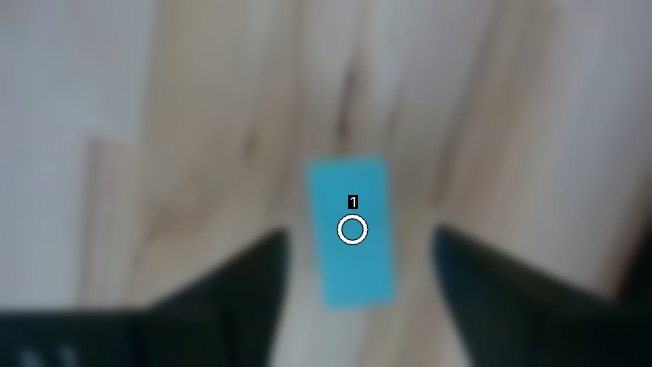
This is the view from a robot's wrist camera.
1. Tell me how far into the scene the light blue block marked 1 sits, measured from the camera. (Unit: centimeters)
About 13.8 cm
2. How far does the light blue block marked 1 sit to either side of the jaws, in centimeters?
0.1 cm to the left
